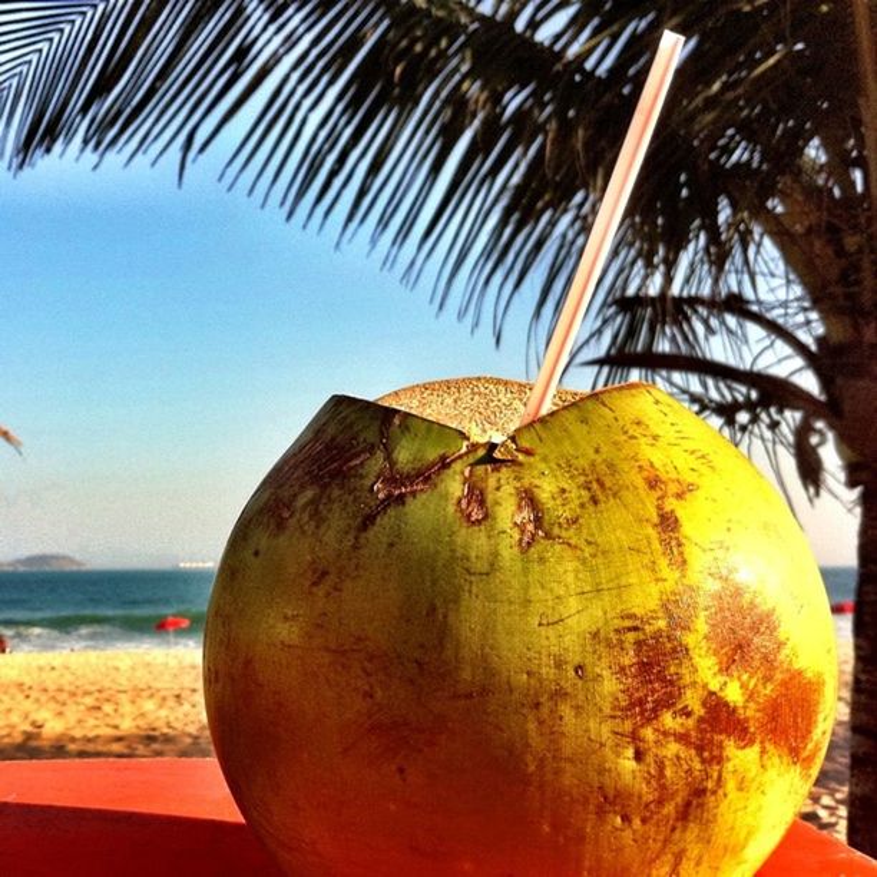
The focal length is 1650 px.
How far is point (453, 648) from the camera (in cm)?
42.7
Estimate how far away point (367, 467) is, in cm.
45.7
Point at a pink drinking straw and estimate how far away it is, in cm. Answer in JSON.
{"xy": [604, 225], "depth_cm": 47.4}
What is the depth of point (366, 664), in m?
0.433
